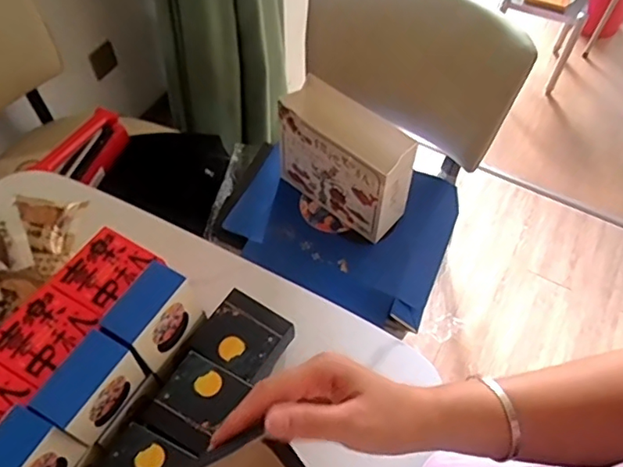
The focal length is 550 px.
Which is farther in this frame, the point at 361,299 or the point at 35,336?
the point at 361,299

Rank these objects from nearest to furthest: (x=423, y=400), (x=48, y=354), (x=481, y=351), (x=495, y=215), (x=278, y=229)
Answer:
1. (x=423, y=400)
2. (x=48, y=354)
3. (x=278, y=229)
4. (x=481, y=351)
5. (x=495, y=215)

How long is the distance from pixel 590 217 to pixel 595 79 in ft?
2.067

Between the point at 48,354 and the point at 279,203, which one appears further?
the point at 279,203

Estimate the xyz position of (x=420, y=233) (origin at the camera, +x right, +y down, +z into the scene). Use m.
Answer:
(0.224, 0.001, 1.119)

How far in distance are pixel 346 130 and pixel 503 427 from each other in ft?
2.398

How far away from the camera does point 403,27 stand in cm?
112.0

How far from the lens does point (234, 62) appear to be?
1.453 metres

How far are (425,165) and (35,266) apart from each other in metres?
0.927

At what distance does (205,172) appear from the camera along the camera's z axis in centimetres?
125.2

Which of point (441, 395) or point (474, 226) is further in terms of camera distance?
point (474, 226)

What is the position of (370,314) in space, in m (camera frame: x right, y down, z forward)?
(0.110, 0.151, 1.032)

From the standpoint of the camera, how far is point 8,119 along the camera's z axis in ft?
4.493

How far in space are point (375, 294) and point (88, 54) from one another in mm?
1086

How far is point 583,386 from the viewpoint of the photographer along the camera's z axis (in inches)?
15.42

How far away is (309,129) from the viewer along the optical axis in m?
1.003

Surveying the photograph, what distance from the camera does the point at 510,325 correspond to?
1.495 meters

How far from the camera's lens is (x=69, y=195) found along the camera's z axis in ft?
2.723

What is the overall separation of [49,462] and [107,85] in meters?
1.343

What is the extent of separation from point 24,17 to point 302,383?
1.151 metres

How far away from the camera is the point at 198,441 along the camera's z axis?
1.882 feet

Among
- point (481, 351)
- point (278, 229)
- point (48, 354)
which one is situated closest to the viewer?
point (48, 354)

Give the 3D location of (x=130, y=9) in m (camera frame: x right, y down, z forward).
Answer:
(-0.502, -0.622, 1.566)
